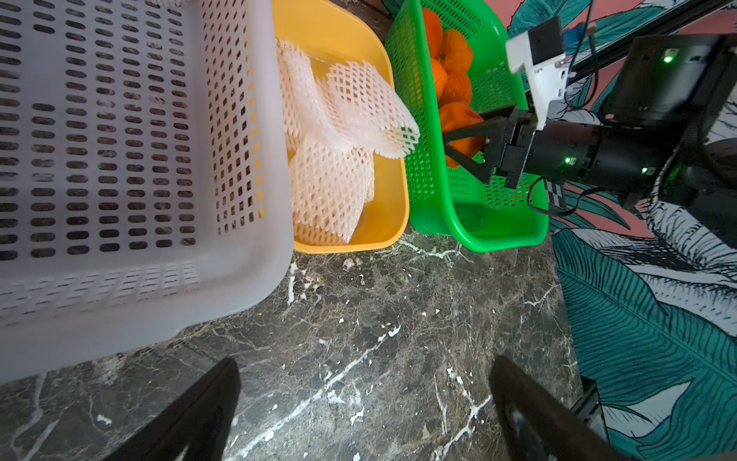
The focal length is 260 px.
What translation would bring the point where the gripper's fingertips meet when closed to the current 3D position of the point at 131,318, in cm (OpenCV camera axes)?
(-10.4, -1.0, 2.1)

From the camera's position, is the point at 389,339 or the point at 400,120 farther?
the point at 389,339

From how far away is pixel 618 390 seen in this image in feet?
1.999

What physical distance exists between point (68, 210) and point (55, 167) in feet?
0.095

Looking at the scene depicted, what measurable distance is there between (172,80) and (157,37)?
0.039 meters

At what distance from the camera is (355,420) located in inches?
10.83

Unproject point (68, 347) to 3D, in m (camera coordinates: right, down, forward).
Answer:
(-0.118, 0.047, 0.104)

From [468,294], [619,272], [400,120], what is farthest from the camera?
[619,272]

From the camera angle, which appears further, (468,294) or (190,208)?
(468,294)

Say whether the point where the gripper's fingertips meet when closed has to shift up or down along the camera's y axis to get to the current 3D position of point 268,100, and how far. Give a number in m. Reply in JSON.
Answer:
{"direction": "up", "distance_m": 0.127}

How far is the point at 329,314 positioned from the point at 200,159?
18.7cm

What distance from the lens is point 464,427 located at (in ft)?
1.194

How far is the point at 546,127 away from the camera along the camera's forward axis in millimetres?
262

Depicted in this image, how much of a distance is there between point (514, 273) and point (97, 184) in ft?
2.006

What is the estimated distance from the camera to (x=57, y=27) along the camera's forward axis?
0.192 m

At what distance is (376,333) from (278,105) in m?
0.250

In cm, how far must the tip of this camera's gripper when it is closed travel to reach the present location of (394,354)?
24.8

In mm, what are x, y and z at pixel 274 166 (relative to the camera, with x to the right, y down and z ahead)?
(-56, -35, 167)

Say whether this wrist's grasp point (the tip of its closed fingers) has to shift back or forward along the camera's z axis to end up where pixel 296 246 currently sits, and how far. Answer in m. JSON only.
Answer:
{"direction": "forward", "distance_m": 0.109}

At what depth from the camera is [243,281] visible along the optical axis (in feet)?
0.480

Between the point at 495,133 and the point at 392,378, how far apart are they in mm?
284

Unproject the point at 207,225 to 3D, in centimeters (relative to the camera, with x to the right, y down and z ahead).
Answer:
(-13.6, 0.2, 22.8)

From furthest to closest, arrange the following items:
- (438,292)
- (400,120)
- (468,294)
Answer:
(468,294), (438,292), (400,120)

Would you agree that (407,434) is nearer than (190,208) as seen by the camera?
No

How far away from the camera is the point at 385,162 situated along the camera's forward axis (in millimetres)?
301

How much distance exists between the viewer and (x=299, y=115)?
0.237 meters

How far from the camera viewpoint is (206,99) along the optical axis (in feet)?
0.756
